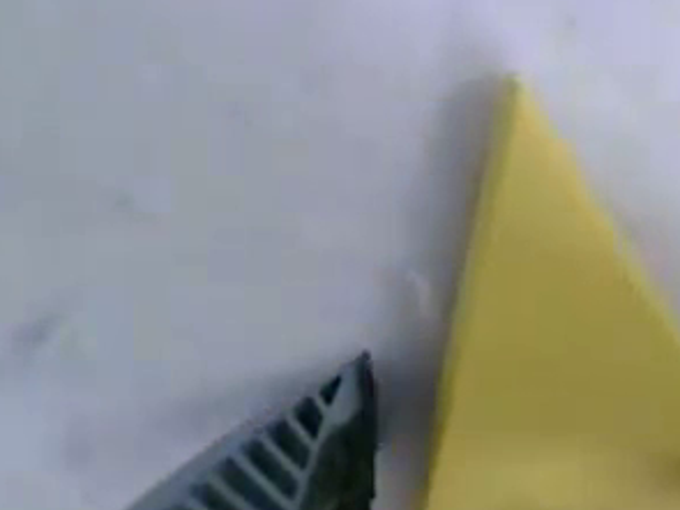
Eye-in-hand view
3D distance between the yellow triangle @ (577, 455) and the spot at pixel (671, 93) (centimetres) = 4
distance the spot at pixel (448, 508) to the spot at pixel (307, 377) (centimetres) = 2
the yellow triangle @ (577, 455) camera distance (centimetres) = 11
the spot at pixel (598, 100) range from camera (centimetres) = 10
d(the spot at pixel (598, 100), the spot at pixel (565, 430)) (centimetres) = 4
depth to the spot at pixel (307, 377) (centimetres) = 12
the spot at pixel (565, 430) distance to camera (centimetres) = 11
d(the spot at pixel (381, 8), the spot at pixel (19, 303)) (centimetres) = 5
